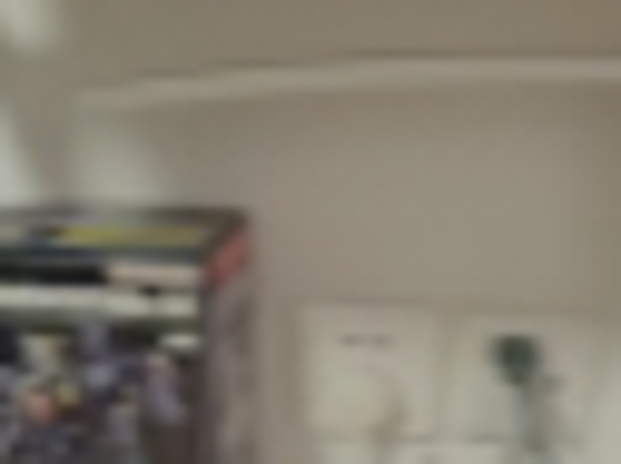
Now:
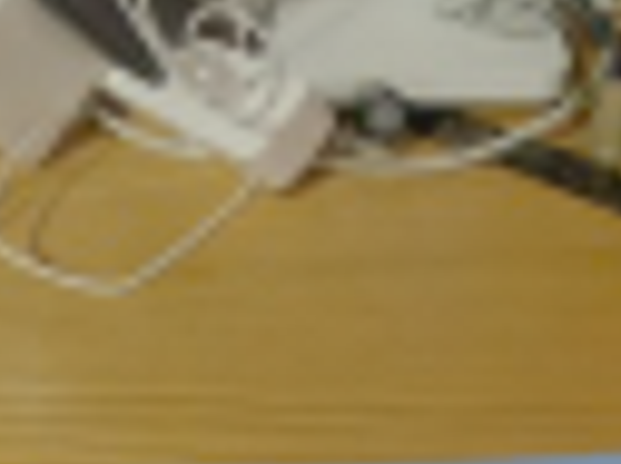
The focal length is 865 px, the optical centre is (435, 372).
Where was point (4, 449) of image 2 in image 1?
out of view
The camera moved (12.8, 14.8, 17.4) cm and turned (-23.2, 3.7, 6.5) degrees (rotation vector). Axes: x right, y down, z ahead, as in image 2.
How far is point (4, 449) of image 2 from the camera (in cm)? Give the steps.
In image 1: out of view, so can't triangulate
Depth by eye ≈ 26.1 cm
